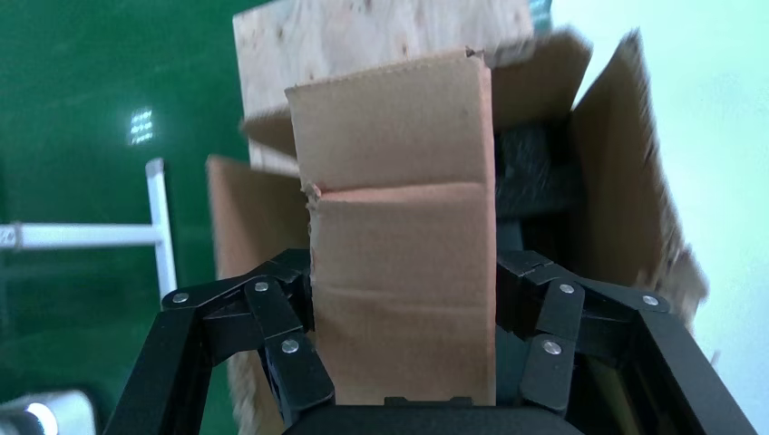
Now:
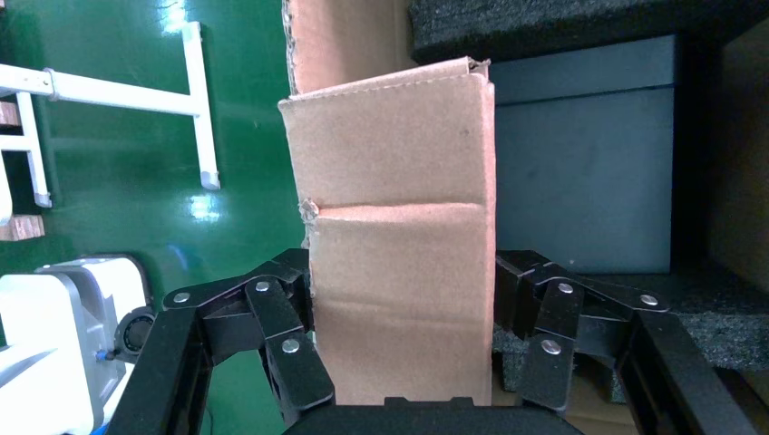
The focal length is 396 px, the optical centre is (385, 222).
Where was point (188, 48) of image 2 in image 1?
[151, 183]
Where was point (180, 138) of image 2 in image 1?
[140, 264]
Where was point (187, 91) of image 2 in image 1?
[149, 222]
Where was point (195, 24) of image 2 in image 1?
[159, 161]
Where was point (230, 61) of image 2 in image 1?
[191, 192]
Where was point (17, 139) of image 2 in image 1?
out of view
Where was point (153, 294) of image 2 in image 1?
[106, 427]
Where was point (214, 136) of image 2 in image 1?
[175, 260]
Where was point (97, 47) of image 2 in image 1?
[62, 184]
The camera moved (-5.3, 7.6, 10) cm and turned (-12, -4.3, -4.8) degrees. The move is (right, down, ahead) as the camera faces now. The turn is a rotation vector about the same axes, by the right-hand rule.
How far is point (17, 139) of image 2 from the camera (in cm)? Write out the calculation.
Same point in image 1: out of view, so can't triangulate
Estimated depth ≈ 171.2 cm
